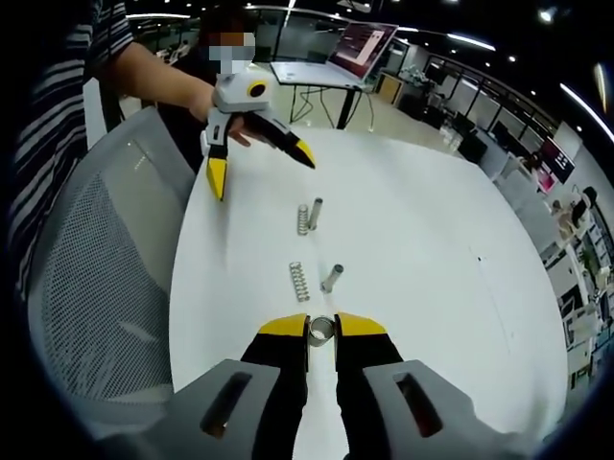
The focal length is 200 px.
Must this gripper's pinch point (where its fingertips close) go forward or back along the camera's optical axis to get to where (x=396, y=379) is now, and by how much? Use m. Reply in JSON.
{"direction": "back", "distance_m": 0.076}

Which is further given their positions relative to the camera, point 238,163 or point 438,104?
point 438,104

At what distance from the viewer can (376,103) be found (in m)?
3.816

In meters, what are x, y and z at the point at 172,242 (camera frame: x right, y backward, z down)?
(-0.227, -0.268, 0.025)

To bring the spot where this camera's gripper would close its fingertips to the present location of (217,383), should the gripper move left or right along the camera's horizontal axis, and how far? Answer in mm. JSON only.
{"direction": "left", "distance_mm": 34}

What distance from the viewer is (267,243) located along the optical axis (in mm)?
285

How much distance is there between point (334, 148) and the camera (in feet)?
1.652

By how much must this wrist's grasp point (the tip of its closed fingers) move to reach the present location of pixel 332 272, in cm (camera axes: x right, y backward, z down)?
(1.6, -9.3, -1.2)

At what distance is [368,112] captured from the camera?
319.6cm

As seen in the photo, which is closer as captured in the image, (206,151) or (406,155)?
(206,151)

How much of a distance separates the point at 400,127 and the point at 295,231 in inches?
144.07

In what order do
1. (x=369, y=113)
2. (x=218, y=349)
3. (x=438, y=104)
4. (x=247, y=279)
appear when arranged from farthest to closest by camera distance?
(x=438, y=104), (x=369, y=113), (x=247, y=279), (x=218, y=349)

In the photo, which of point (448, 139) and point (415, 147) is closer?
point (415, 147)

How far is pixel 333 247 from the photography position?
0.999 feet

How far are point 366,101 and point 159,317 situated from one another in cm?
465.4

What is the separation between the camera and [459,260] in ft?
1.130

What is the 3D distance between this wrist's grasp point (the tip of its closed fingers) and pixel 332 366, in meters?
0.123

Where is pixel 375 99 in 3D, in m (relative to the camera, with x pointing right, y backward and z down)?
(1.470, -4.030, -3.091)

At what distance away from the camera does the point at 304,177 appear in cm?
39.6

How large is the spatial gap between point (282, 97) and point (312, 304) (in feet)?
10.194

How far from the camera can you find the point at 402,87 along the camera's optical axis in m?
3.656

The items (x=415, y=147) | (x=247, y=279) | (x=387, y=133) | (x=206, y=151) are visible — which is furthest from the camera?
(x=387, y=133)

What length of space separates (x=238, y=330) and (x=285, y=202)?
0.218m

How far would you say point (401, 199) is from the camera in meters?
0.421

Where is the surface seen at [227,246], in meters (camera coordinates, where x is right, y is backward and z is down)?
(-0.122, -0.269, 0.027)

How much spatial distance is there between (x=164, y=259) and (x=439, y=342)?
43.5 centimetres

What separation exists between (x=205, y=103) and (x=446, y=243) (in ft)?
1.658
